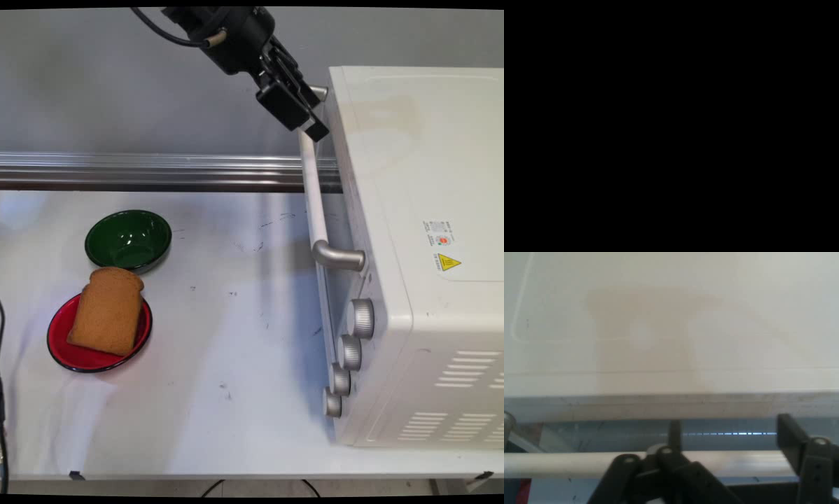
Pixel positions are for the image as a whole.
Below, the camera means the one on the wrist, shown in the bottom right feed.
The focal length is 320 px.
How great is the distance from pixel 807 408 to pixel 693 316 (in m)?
0.125

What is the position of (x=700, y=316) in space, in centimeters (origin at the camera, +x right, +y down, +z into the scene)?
(2.6, -5.5, 28.4)

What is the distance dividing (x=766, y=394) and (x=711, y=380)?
0.044m

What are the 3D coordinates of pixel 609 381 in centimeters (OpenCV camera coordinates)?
(-5.1, 0.3, 26.0)

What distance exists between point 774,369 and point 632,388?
0.116 metres

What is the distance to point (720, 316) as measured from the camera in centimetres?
28.3

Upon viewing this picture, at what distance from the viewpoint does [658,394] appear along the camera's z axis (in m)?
0.255

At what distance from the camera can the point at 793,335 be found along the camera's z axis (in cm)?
27.1

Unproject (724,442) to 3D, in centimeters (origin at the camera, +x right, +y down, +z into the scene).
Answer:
(8.8, 10.9, 53.3)

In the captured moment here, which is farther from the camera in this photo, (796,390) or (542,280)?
(542,280)

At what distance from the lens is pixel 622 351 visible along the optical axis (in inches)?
10.72

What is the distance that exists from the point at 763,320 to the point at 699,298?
0.202 feet

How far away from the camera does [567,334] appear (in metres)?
0.282

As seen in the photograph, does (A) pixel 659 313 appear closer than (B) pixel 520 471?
No

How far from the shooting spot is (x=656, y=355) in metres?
0.269

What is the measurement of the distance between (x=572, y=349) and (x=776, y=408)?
0.595 feet

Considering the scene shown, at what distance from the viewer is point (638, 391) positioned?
255mm

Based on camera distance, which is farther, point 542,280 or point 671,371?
point 542,280

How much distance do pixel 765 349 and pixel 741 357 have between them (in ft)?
0.072

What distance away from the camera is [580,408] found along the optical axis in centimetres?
27.0

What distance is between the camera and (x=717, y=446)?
530 millimetres
